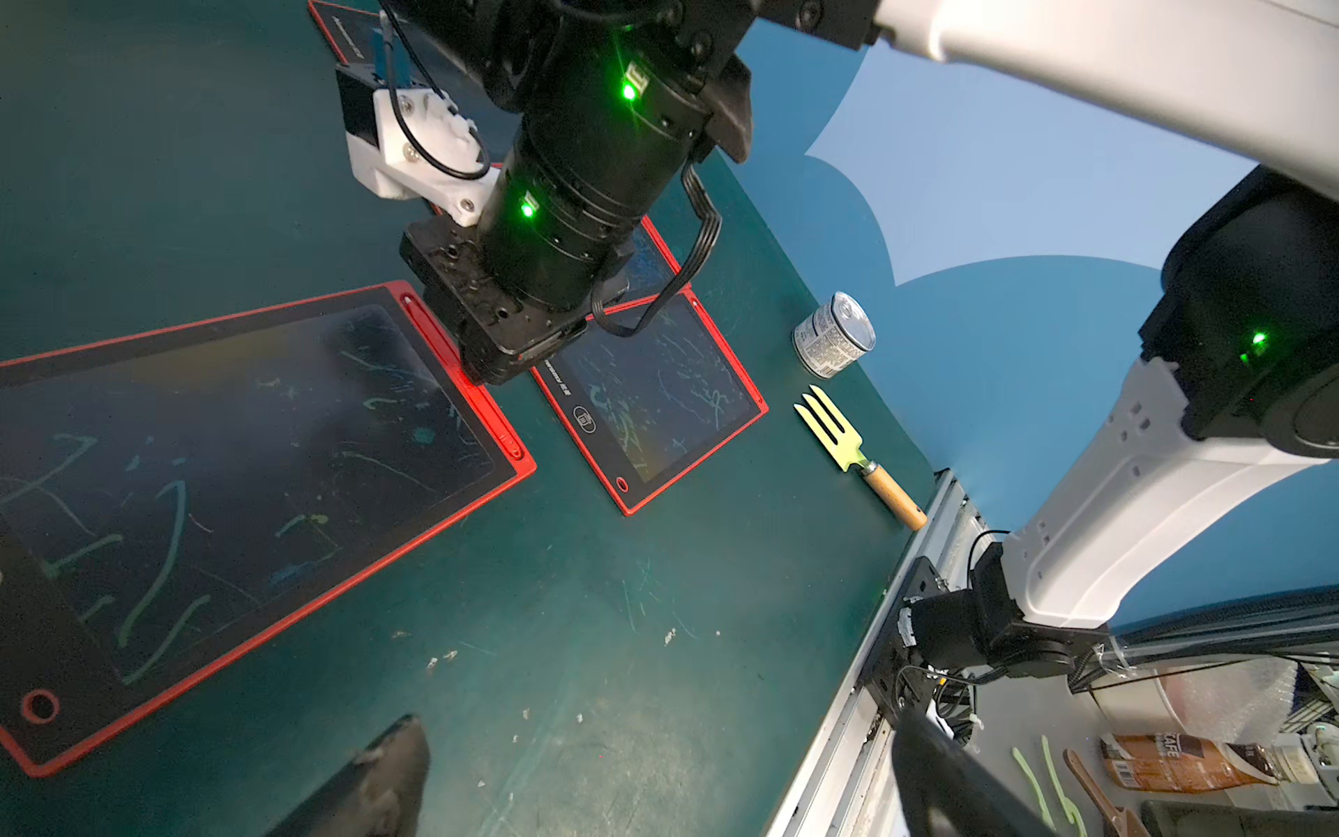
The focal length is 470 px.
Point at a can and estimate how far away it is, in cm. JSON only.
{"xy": [834, 335], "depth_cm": 51.3}
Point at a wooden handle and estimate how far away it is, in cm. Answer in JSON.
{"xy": [886, 486], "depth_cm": 50.8}
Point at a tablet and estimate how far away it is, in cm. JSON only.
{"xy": [653, 396], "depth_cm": 38.2}
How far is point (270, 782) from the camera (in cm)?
18.3
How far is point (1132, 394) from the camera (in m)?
0.265
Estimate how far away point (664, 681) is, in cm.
29.4
